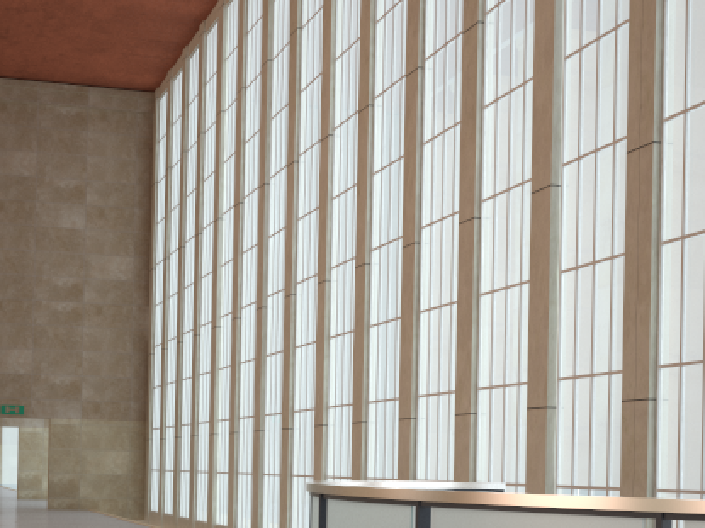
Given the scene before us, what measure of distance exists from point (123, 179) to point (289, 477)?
26.8m

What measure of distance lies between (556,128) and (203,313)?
29.4m

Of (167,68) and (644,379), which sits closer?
(644,379)

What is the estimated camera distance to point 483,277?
26898 mm

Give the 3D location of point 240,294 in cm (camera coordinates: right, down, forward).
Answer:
(-341, 95, 4599)

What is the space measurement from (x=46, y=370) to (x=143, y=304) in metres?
4.83

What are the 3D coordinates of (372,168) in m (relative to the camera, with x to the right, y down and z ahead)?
(0.45, -2.06, 33.65)

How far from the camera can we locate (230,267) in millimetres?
48000

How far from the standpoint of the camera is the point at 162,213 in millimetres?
61089

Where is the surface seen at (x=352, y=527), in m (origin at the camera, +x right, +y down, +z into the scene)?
(0.00, 2.13, 12.05)

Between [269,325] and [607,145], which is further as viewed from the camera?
[269,325]

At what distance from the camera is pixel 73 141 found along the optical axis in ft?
205

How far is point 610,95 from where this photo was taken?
22.5 m

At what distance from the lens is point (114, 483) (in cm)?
6120

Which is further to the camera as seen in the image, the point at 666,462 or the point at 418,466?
the point at 418,466

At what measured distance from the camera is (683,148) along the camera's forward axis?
66.2 ft

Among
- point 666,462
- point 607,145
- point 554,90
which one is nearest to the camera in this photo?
point 666,462

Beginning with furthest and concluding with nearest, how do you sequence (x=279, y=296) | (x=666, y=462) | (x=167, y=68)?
(x=167, y=68) → (x=279, y=296) → (x=666, y=462)

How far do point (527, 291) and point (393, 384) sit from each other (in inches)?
280

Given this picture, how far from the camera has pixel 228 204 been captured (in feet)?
160

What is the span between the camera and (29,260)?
2418 inches

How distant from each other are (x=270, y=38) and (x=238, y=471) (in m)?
12.7

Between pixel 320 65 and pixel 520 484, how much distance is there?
55.1ft
